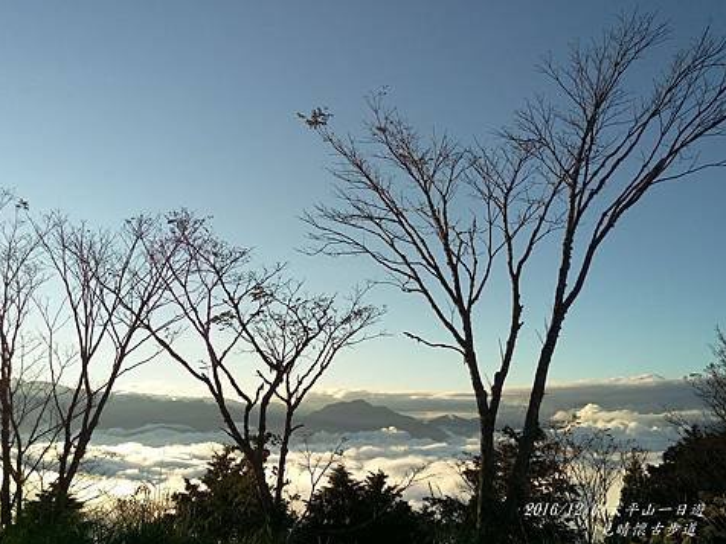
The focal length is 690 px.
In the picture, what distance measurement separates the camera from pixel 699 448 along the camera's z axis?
20.7 meters

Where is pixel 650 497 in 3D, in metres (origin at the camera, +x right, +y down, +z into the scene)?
(9.13, 7.19, 22.34)

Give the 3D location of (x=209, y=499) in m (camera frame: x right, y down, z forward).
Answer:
(-4.05, 6.01, 17.97)

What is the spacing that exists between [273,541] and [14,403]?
1139 cm

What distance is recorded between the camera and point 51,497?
37.2 feet

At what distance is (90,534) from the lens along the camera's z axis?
20.7 feet

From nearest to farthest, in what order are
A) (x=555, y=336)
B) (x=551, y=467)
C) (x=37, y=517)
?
(x=37, y=517), (x=555, y=336), (x=551, y=467)

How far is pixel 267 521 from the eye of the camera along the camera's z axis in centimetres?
1481

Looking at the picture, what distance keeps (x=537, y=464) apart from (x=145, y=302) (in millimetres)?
12781

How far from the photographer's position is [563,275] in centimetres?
1206

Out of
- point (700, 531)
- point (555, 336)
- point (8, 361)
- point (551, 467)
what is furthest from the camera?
point (551, 467)

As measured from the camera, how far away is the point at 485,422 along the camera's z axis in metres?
12.3

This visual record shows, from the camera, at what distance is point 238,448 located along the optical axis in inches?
697

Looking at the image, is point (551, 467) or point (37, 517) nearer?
point (37, 517)

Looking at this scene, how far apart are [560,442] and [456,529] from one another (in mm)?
7366

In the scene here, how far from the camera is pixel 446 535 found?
967cm

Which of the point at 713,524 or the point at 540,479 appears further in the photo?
the point at 540,479

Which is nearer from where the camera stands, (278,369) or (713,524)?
(713,524)

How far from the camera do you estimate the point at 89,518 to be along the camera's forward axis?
692 cm

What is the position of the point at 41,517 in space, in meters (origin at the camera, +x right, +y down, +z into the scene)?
(-3.14, 2.40, 6.57)

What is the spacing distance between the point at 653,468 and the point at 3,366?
67.8 ft

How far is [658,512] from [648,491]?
2.38 meters

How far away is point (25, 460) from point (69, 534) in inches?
459
